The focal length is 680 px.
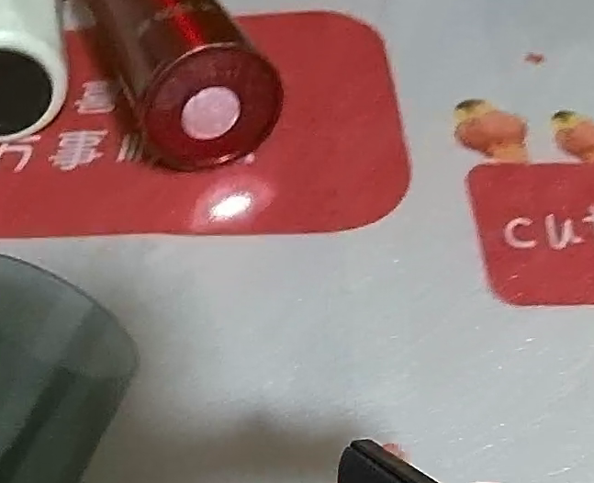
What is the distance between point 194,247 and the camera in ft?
0.90

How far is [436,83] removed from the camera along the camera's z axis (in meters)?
0.34

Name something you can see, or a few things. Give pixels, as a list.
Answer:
- grey cup (2, 424)

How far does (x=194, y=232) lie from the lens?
0.28 metres

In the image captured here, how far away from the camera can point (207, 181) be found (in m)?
0.30

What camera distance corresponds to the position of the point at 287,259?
26.9 cm

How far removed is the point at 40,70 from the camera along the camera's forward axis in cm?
30.0

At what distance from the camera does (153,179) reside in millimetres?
303

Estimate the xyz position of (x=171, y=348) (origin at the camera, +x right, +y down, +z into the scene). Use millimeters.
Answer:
(-45, 39, 242)

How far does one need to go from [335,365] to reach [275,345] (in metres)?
0.02

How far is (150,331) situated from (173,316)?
0.01 m

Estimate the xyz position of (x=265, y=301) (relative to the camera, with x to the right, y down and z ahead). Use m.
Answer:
(-0.012, 0.022, 0.256)

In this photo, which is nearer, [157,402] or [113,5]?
[157,402]

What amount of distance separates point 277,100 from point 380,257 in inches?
3.24

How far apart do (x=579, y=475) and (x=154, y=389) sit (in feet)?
0.49

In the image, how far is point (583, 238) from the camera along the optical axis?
0.27 m

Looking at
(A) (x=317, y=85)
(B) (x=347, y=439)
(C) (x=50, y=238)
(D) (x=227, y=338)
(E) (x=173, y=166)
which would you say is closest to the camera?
(B) (x=347, y=439)

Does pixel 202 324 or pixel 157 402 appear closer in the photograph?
pixel 157 402
